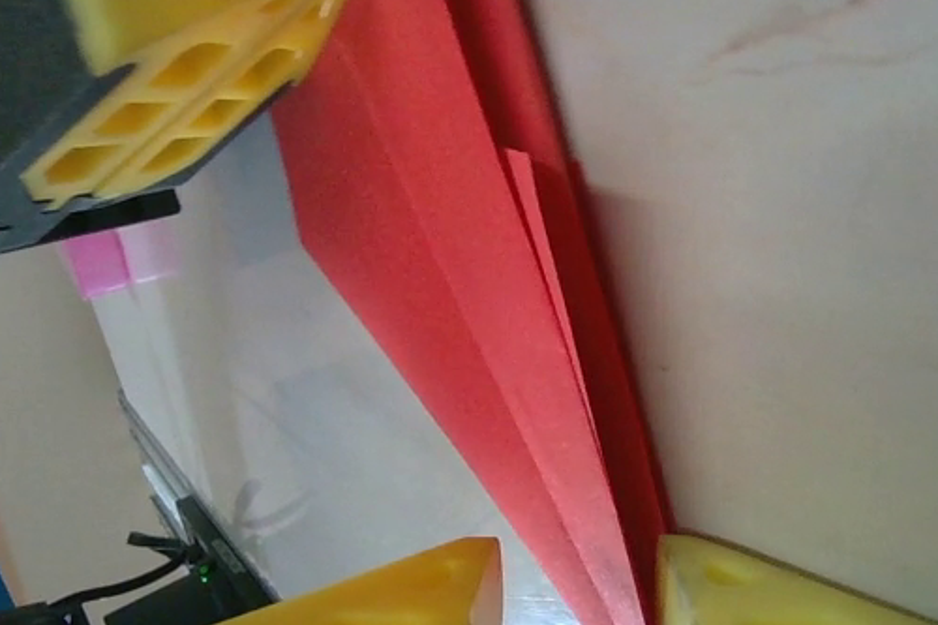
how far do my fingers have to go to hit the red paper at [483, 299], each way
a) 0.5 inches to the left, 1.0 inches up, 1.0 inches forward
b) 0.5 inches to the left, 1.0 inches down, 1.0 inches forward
a)
